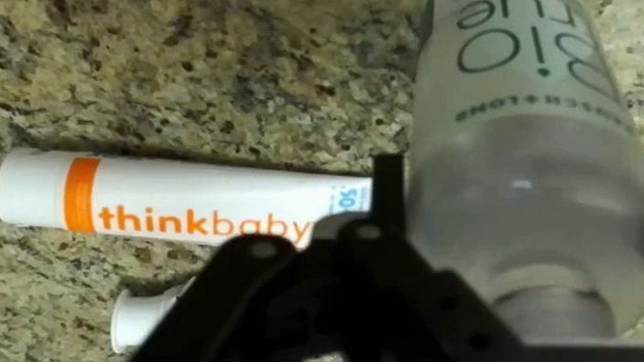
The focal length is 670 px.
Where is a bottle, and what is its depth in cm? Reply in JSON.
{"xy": [536, 214], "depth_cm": 12.8}
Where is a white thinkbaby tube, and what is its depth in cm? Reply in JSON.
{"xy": [144, 197], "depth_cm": 28.1}
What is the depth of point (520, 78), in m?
0.152
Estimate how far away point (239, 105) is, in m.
0.279
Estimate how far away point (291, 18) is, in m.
0.254
